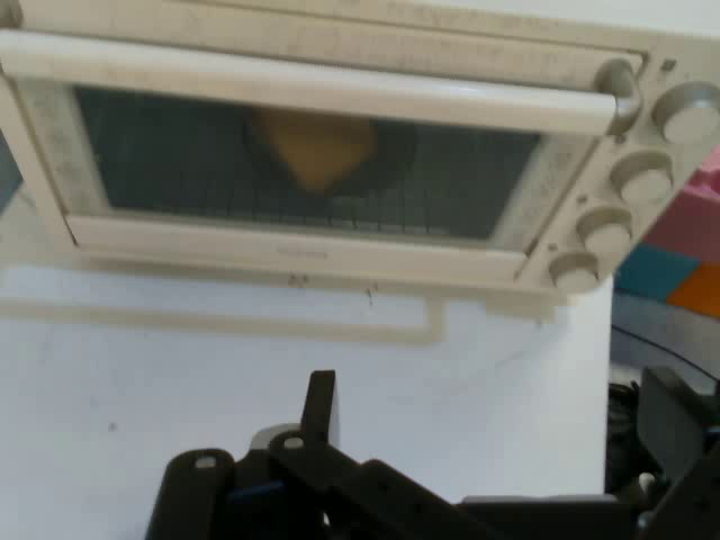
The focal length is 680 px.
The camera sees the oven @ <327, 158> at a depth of 0.50 meters.
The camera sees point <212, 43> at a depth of 0.40 meters.
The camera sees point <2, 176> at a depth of 0.65 meters.
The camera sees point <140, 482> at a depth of 0.54 meters.
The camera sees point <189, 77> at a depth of 0.36 meters.
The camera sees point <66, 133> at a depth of 0.48 meters.
